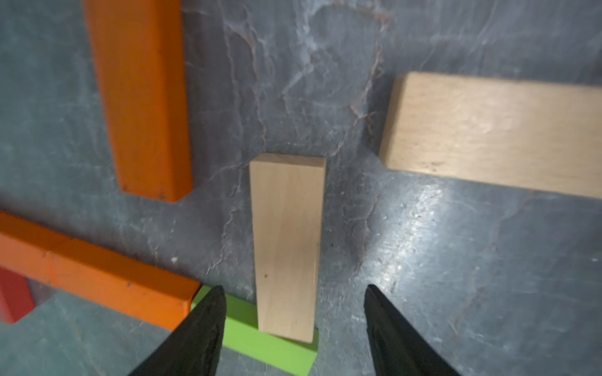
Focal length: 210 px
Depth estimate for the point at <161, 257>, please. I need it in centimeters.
13.2 cm.

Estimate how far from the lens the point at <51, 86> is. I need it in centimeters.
10.6 cm.

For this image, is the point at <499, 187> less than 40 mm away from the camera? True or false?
False.

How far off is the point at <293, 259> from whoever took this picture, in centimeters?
9.6 cm.

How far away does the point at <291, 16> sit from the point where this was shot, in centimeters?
7.7 cm.

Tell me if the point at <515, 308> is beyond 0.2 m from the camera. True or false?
False.

